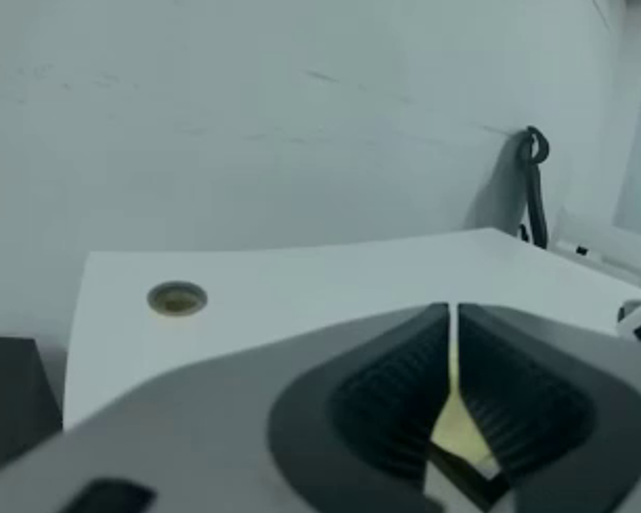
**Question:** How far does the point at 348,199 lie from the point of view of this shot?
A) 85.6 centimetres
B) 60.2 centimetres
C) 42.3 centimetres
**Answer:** A

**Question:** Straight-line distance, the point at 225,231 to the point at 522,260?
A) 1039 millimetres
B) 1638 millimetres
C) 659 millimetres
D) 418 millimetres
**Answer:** C

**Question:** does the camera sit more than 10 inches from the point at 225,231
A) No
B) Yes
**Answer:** B

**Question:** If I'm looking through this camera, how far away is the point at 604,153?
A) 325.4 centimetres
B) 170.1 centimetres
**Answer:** B

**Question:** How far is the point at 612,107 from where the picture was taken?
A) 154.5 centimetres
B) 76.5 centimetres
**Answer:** A

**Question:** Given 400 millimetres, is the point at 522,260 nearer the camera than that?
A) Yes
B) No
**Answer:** B

